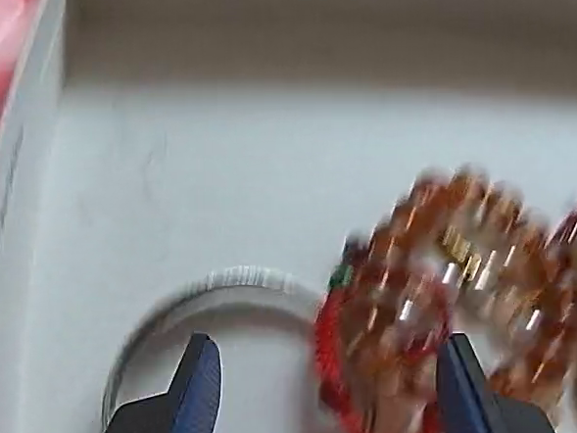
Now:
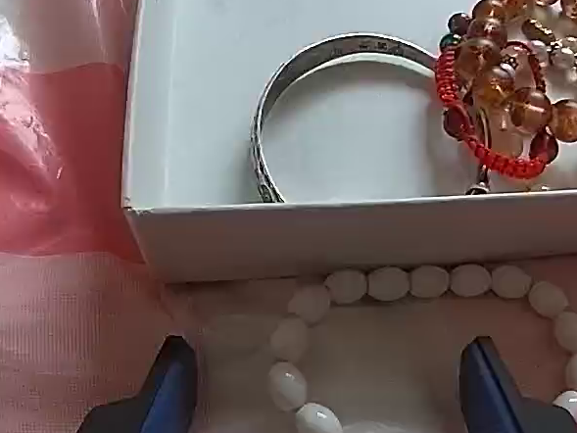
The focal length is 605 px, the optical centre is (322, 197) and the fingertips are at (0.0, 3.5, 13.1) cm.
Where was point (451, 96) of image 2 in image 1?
[331, 363]
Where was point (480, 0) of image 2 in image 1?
[383, 222]
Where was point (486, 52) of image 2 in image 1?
[380, 304]
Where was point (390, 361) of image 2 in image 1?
out of view
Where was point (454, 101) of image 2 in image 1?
[333, 370]
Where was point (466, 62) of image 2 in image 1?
[355, 315]
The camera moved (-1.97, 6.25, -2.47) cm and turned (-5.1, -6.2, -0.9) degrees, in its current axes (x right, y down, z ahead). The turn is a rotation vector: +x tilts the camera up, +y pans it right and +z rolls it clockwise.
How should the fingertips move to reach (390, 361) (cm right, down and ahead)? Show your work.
In image 1: out of view, so can't triangulate
Depth ≈ 12.5 cm
Right of the camera = (x - centre x) × depth / focal length = (390 - 322) × 12.5 / 605 = 1.4 cm
Down from the camera = (y - centre y) × depth / focal length = (361 - 197) × 12.5 / 605 = 3.4 cm
Offset = (right, down, depth) - fingertips = (1.4, 3.4, 12.5) - (0.0, 3.5, 13.1) = (1.4, -0.1, -0.6) cm
Would closing now pinch that exact spot? yes
